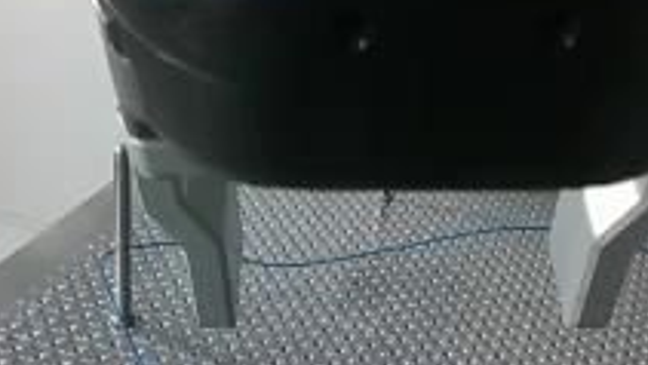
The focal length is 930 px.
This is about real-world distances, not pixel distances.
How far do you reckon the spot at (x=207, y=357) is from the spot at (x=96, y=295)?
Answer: Around 11.9 cm
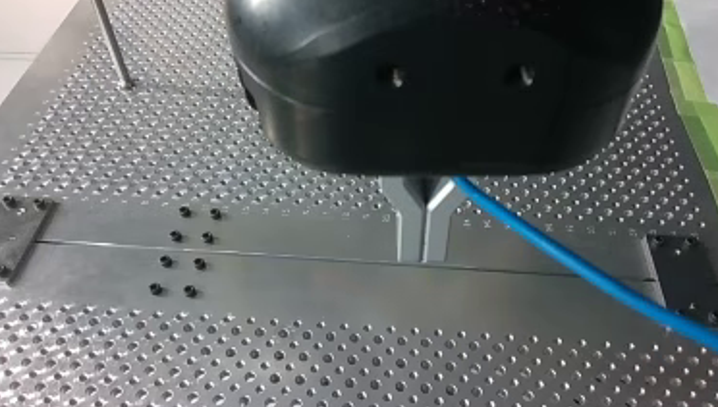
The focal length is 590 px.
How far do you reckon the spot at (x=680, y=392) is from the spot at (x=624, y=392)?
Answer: Around 4.5 cm
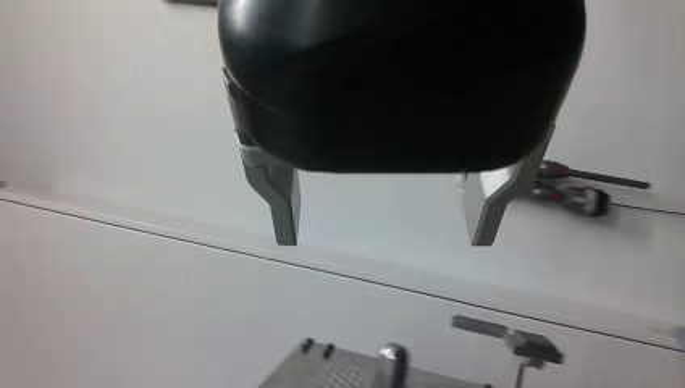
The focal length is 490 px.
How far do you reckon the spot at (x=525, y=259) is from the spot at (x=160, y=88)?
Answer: Around 114.8 cm
